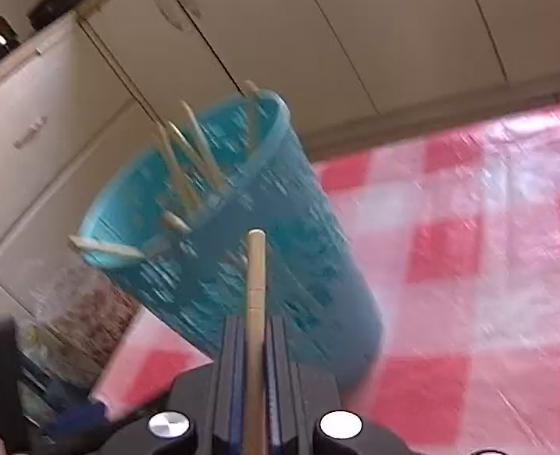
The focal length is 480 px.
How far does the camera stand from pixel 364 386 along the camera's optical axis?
27.8cm

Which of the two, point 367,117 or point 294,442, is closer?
point 294,442

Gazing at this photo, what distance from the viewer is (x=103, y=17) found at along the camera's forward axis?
1367 millimetres

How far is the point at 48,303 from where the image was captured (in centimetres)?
111.9

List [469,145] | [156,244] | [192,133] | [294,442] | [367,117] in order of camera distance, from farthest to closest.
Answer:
[367,117] > [469,145] > [192,133] > [156,244] > [294,442]

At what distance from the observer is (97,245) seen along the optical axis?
22.4 centimetres

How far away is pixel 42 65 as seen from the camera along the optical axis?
1.29 m

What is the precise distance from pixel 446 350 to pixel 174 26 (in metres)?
1.30

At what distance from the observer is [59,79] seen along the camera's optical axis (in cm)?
133.6

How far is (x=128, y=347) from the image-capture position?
0.42m

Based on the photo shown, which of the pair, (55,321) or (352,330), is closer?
(352,330)

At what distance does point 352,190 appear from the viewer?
1.428 feet

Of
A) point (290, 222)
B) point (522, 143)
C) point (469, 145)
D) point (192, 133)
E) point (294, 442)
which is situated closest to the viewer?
point (294, 442)

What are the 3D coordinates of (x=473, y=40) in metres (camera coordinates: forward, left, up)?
(1.010, -0.462, 0.437)

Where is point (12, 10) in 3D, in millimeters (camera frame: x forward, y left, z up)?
(1701, 1156, 942)

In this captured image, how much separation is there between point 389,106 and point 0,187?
1.09 m

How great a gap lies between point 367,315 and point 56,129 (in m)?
1.31

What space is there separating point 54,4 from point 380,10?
1.16 m

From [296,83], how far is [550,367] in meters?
1.20

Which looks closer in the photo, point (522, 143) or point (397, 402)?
point (397, 402)

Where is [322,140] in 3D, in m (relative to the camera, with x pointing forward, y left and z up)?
(1.437, -0.131, 0.261)

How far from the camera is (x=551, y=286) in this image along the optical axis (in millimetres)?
253

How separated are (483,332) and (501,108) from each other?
3.389ft
